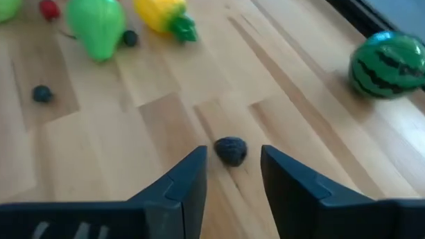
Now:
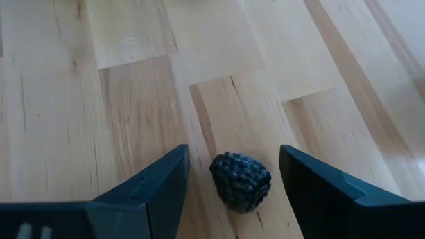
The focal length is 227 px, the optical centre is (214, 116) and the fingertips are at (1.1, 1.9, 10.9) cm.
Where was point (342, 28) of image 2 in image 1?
[275, 58]
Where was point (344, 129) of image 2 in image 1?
[288, 118]
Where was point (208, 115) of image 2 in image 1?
[207, 121]
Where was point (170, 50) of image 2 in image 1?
[177, 89]
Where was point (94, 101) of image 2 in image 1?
[139, 125]
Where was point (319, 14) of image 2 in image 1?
[260, 53]
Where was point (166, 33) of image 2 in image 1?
[172, 80]
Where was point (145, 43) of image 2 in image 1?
[160, 88]
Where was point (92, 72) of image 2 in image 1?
[134, 109]
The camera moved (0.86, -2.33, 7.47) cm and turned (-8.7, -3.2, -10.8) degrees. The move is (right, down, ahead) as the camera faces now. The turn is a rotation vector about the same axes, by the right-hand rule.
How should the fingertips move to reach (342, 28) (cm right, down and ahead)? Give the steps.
Same point in image 1: (275, 58)
Lens distortion: small
Corrected for the turn = (275, 58) rotated by (8.7, 3.2, 10.8) degrees = (306, 33)
Parallax in x = 306 - 342 = -36 px
Pixels from centre = 306 - 214 = 92 px
Depth = (focal length * move right - pixels from centre * move ahead) / parallax = (227 * 0.86 - 92 * 7.47) / (-36) = (195.22 - 687.24) / (-36) = -492.02 / (-36) = 13.7 cm
Right of the camera = (x - centre x) * depth / focal length = (342 - 214) * 13.7 / 227 = 7.7 cm
Down from the camera = (y - centre y) * depth / focal length = (28 - 116) * 13.7 / 227 = -5.3 cm
From the fingertips = (right, down, depth) - fingertips = (7.7, -5.3, 13.7) - (1.1, 1.9, 10.9) = (6.6, -7.2, 2.8) cm
If I closed now, would that point be between the fingertips? no
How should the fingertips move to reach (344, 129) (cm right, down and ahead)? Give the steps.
Same point in image 1: (288, 118)
Lens distortion: small
Corrected for the turn = (288, 118) rotated by (8.7, 3.2, 10.8) degrees = (304, 99)
Parallax in x = 304 - 344 = -40 px
Pixels from centre = 304 - 214 = 90 px
Depth = (focal length * move right - pixels from centre * move ahead) / parallax = (227 * 0.86 - 90 * 7.47) / (-40) = (195.22 - 672.3) / (-40) = -477.08 / (-40) = 11.9 cm
Right of the camera = (x - centre x) * depth / focal length = (344 - 214) * 11.9 / 227 = 6.8 cm
Down from the camera = (y - centre y) * depth / focal length = (129 - 116) * 11.9 / 227 = 0.7 cm
From the fingertips = (right, down, depth) - fingertips = (6.8, 0.7, 11.9) - (1.1, 1.9, 10.9) = (5.7, -1.2, 1.0) cm
If I closed now, would that point be between the fingertips? no
